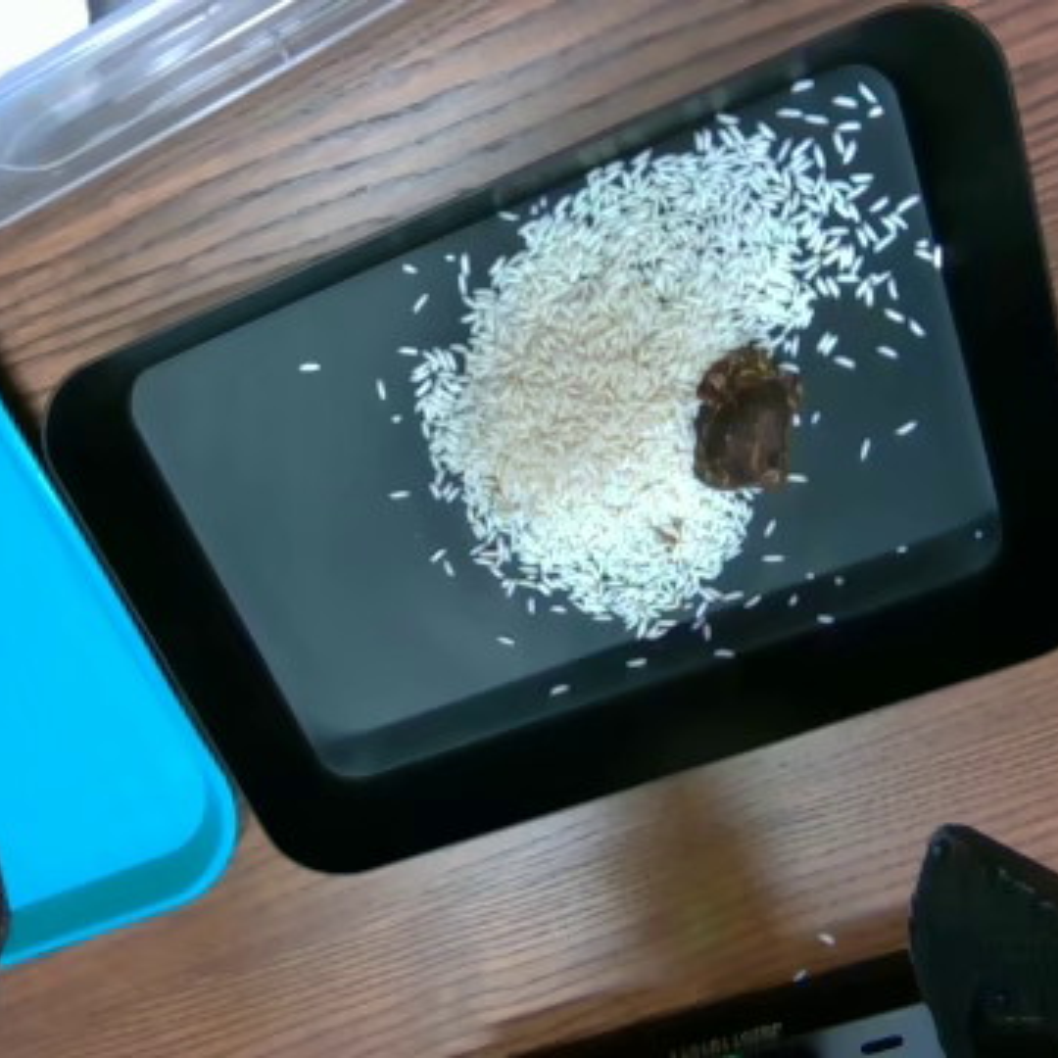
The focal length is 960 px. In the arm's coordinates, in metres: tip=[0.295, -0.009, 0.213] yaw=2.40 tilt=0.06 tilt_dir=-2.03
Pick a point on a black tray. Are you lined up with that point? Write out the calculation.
Black tray: pixel (392, 730)
Going straight down, the gripper lands at: (470, 387)
Gap right in the picture ≈ -0.027 m
Gap up in the picture ≈ -0.128 m
Picture right, in the arm's axes = (cos(yaw), sin(yaw)) = (cos(2.40), sin(2.40)) = (-0.737, 0.675)
Picture up, in the arm's axes = (-sin(yaw), cos(yaw)) = (-0.675, -0.737)
Move = gap right · picture right + gap up · picture up = -0.027 · (-0.737, 0.675) + (-0.128) · (-0.675, -0.737) = (0.106, 0.076) m
New position = tip + move = (0.295, -0.009) + (0.106, 0.076) = (0.401, 0.067) m
Length of the move = √(0.106² + 0.076²) = 0.130 m
Lined up (within 0.02 m)? 0.130 ≥ 0.02, so no
